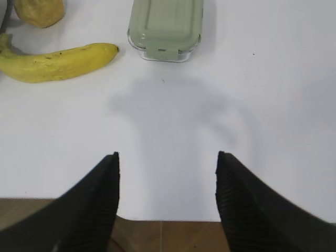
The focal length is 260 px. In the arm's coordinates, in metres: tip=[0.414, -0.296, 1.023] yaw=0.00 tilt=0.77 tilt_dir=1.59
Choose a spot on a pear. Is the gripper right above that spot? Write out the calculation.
Pear: at (39, 11)
Going straight down, the gripper lands at: (166, 195)
Error right in the picture: about -0.193 m
Error up in the picture: about 0.274 m
Picture right, in the arm's axes = (cos(yaw), sin(yaw)) = (cos(0.00), sin(0.00)) = (1.000, 0.000)
Picture up, in the arm's axes = (-sin(yaw), cos(yaw)) = (0.000, 1.000)
Move = error right * picture right + error up * picture up = -0.193 * (1.000, 0.000) + 0.274 * (0.000, 1.000) = (-0.193, 0.274) m
New position = tip + move = (0.414, -0.296) + (-0.193, 0.274) = (0.221, -0.022) m
Length of the move = sqrt((-0.193)^2 + 0.274^2) = 0.335 m
Lined up (within 0.02 m)? 0.335 >= 0.02, so no
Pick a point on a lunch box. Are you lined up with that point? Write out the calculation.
Lunch box: at (166, 27)
Going straight down, the gripper lands at: (166, 195)
Error right in the picture: about 0.003 m
Error up in the picture: about 0.220 m
Picture right, in the arm's axes = (cos(yaw), sin(yaw)) = (cos(0.00), sin(0.00)) = (1.000, 0.000)
Picture up, in the arm's axes = (-sin(yaw), cos(yaw)) = (0.000, 1.000)
Move = error right * picture right + error up * picture up = 0.003 * (1.000, 0.000) + 0.220 * (0.000, 1.000) = (0.003, 0.220) m
New position = tip + move = (0.414, -0.296) + (0.003, 0.220) = (0.417, -0.076) m
Length of the move = sqrt(0.003^2 + 0.220^2) = 0.220 m
Lined up (within 0.02 m)? 0.220 >= 0.02, so no
